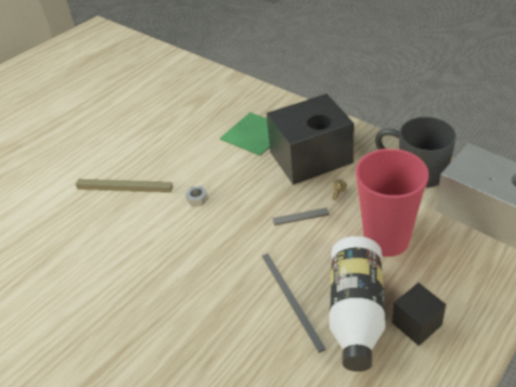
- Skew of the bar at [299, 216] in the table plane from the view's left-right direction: 9 deg
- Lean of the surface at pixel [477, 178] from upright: 90 deg
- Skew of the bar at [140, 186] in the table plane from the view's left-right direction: 9 deg
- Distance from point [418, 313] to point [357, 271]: 8 centimeters
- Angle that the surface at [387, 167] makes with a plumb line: 6 deg
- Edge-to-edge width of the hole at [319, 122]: 3 centimeters
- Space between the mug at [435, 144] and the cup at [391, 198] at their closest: 6 centimeters
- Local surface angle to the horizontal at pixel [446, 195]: 90 deg
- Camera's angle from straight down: 46 deg
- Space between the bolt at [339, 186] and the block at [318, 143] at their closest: 3 centimeters
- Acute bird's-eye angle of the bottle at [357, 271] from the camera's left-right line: 83 deg
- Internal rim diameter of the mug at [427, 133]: 7 centimeters
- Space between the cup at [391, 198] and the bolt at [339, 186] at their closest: 6 centimeters
